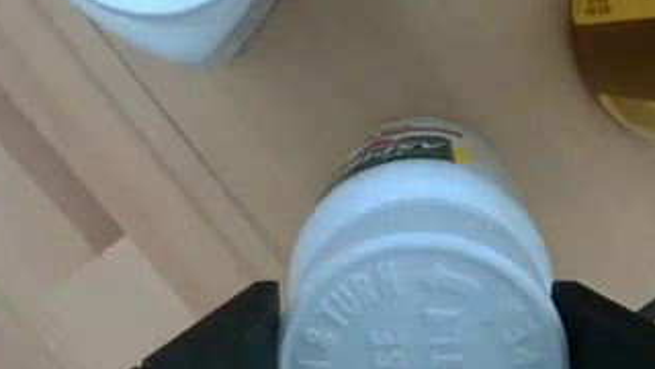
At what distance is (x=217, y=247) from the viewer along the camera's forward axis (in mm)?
246

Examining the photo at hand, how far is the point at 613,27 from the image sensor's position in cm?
15.5

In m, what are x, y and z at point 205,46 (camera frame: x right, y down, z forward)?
(-0.023, -0.027, 0.129)

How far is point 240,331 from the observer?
0.08 metres

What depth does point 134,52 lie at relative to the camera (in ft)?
0.76

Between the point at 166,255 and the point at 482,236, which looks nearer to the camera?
the point at 482,236

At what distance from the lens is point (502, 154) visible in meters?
0.20

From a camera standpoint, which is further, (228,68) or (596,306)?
(228,68)

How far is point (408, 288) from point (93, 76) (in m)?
0.18

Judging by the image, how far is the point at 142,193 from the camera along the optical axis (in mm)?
241

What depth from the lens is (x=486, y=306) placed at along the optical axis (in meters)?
0.09

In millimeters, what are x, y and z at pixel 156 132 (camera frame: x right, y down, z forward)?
(-60, -18, 238)

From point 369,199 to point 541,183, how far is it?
108 millimetres

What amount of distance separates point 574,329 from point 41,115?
0.664 feet

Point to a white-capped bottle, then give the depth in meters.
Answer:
[420, 357], 0.092 meters

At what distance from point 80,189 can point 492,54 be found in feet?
0.49

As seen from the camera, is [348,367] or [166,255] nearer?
[348,367]

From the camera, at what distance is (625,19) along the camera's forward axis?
0.483 feet
